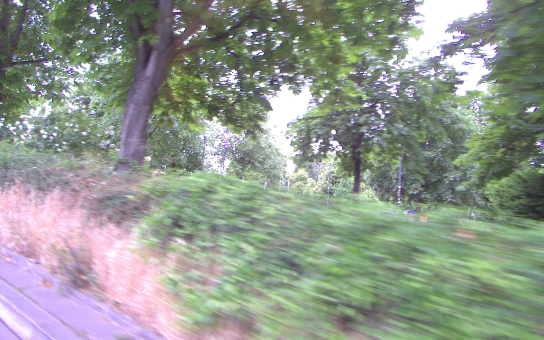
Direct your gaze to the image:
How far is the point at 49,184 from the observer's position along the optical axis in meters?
4.39

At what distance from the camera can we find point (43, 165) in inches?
185

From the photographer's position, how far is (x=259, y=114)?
25.5 ft

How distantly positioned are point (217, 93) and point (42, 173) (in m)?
4.88

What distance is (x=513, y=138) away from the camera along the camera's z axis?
9.72m

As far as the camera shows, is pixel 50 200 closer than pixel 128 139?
Yes

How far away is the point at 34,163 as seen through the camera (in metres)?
4.78

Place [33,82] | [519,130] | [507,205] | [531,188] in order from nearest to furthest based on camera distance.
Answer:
1. [519,130]
2. [33,82]
3. [531,188]
4. [507,205]

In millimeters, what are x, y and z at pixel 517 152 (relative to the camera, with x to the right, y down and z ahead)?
(8771, -603, 11055)

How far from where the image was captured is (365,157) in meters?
10.5

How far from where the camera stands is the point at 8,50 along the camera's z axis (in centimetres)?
897

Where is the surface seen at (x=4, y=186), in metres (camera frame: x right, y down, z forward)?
(-3.91, 0.24, 4.83)

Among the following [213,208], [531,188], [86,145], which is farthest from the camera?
[531,188]

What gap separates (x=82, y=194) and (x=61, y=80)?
822 cm

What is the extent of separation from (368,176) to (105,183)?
20796mm

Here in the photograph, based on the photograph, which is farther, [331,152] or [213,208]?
[331,152]

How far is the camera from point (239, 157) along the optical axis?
25.3 m

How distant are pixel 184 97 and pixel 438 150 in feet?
56.4

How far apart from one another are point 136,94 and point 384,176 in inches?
792

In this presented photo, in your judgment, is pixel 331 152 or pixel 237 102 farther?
pixel 331 152

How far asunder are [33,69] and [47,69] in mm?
1487

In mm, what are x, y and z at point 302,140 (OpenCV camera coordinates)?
(1006, -916, 10410)

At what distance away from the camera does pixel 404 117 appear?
905cm
